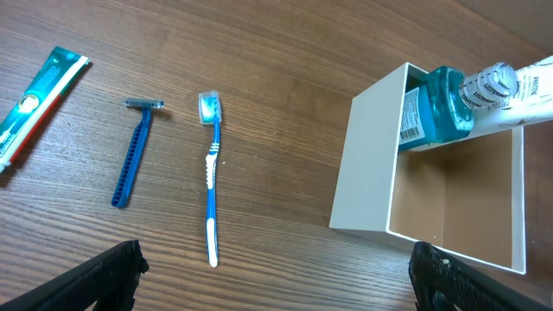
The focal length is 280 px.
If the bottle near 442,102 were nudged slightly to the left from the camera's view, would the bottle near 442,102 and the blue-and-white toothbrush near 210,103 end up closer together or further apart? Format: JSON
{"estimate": "closer together"}

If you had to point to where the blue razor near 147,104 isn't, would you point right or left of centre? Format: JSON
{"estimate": "right"}

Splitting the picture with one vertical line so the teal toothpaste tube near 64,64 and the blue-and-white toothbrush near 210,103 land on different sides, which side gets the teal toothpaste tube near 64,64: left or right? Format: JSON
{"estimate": "left"}

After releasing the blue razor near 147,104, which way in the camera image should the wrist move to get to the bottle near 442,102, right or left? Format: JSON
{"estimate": "right"}

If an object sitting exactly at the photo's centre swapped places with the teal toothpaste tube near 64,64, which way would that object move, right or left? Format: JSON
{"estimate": "left"}

